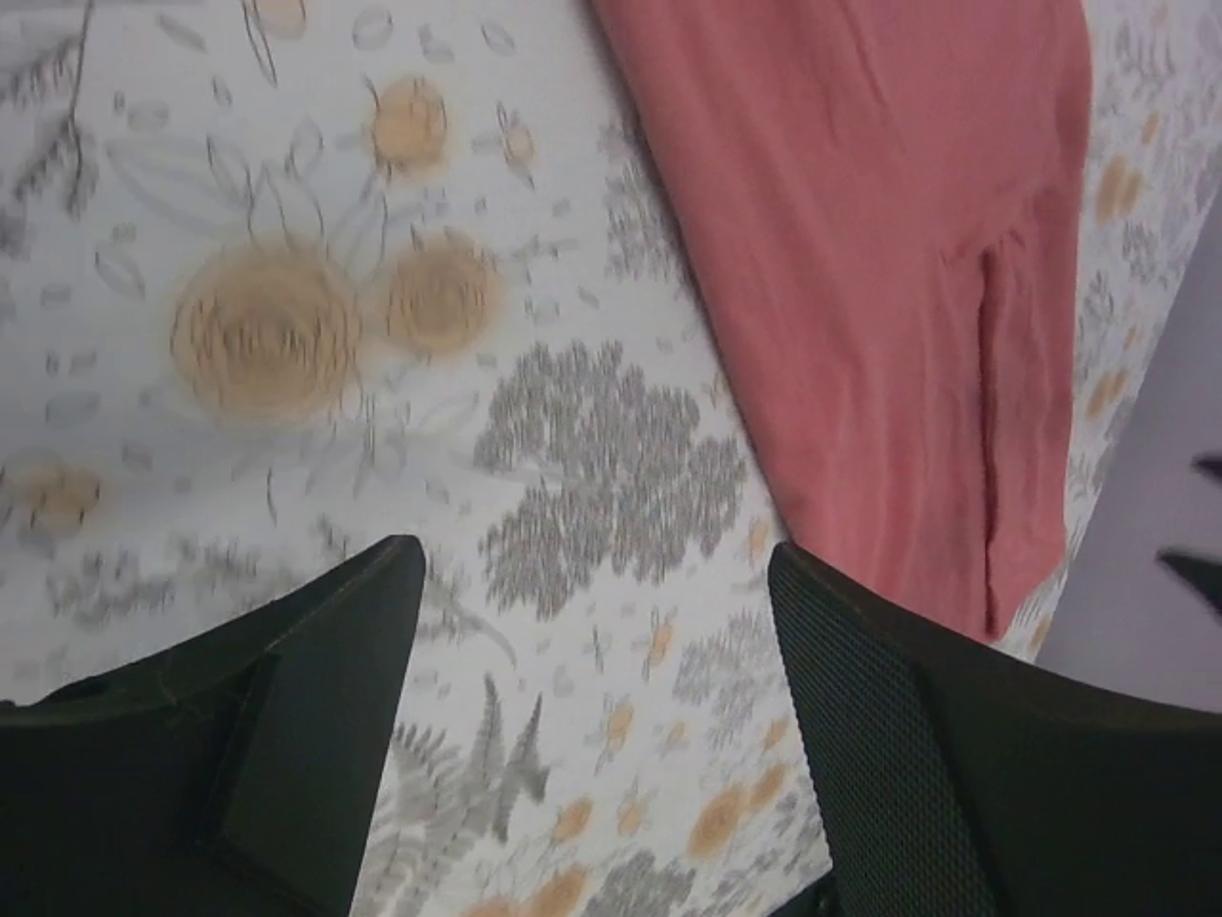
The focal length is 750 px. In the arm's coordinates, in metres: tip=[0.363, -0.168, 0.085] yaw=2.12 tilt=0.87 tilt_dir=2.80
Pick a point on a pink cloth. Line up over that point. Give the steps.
Pink cloth: at (871, 161)
Going straight down, the gripper lands at: (422, 465)
Gap right in the picture ≈ 0.179 m
Gap up in the picture ≈ 0.074 m
Picture right, in the arm's axes = (cos(yaw), sin(yaw)) = (cos(2.12), sin(2.12)) = (-0.522, 0.853)
Picture up, in the arm's axes = (-sin(yaw), cos(yaw)) = (-0.853, -0.522)
Move = gap right * picture right + gap up * picture up = 0.179 * (-0.522, 0.853) + 0.074 * (-0.853, -0.522) = (-0.157, 0.114) m
New position = tip + move = (0.363, -0.168) + (-0.157, 0.114) = (0.206, -0.054) m
Distance to move = sqrt((-0.157)^2 + 0.114^2) = 0.194 m
Lined up before moving (within 0.02 m)? 0.194 >= 0.02, so no
